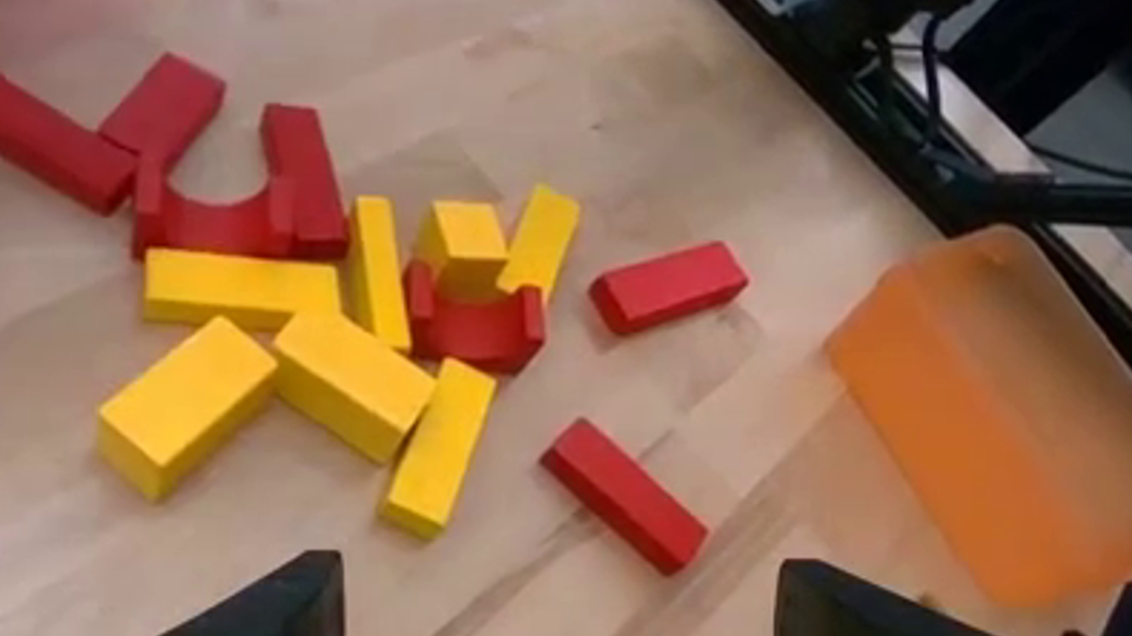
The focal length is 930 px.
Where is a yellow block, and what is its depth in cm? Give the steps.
Location: (193, 396)
Endpoints: (116, 465), (255, 342)
Apparent span = √((255 - 116)² + (465 - 342)²) = 186 px
True span ≈ 6.6 cm
Distance = focal length × true span / apparent span = 930 × 6.6 / 186 = 33.0 cm
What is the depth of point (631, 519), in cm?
38.9
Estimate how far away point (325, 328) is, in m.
0.355
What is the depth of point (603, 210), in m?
0.491
